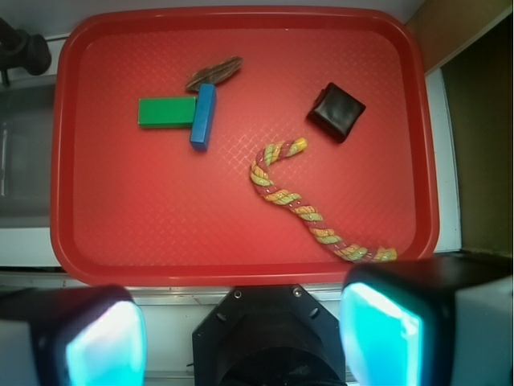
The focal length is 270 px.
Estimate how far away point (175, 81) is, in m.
0.288
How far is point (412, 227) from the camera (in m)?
0.279
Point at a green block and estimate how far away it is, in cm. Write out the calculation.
Pixel: (166, 111)
Edges: (167, 97), (167, 127)
Apparent size = 127 - 97 = 30 px
Actual size ≈ 3.1 cm
Distance = focal length × actual size / apparent size = 270 × 3.1 / 30 = 27.9 cm
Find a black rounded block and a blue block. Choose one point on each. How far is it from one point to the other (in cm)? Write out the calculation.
Black rounded block: at (336, 111), depth ≈ 26.6 cm
Blue block: at (202, 117), depth ≈ 25.7 cm
Difference across the image ≈ 13.5 cm
Depth difference = 26.6 - 25.7 = 0.9 cm
Total distance = √(difference across the image² + depth difference²) = √(13.5² + 0.9²) = 13.5 cm
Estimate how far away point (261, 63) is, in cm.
29.2
